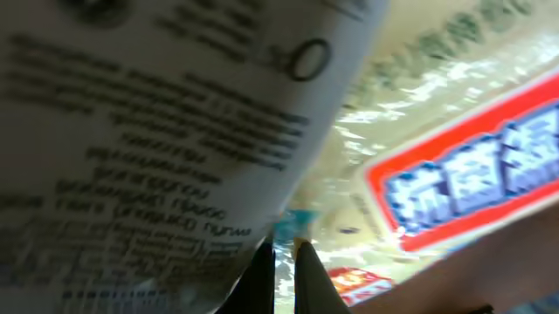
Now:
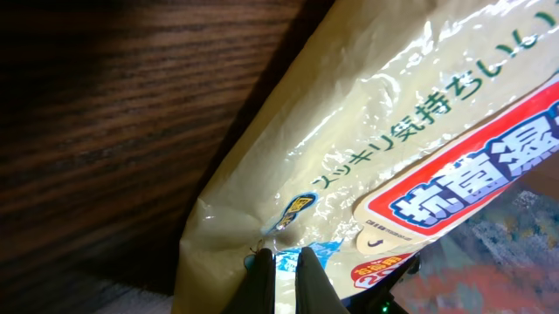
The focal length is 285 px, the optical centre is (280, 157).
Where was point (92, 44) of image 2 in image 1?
out of view
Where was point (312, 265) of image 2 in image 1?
on the gripper
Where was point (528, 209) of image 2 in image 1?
out of view
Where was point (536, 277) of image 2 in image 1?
out of view
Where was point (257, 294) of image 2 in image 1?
on the gripper
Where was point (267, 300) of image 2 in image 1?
on the gripper
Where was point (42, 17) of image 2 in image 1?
out of view
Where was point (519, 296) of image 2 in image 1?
out of view
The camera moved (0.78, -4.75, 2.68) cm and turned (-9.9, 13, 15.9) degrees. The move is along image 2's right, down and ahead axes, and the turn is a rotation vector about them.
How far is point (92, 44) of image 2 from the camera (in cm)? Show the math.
Match in image 1: out of view, so can't triangulate
Depth ≈ 3.7 cm
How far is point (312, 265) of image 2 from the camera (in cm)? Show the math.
Match in image 1: it moves with the camera, so can't triangulate
Depth ≈ 7.5 cm
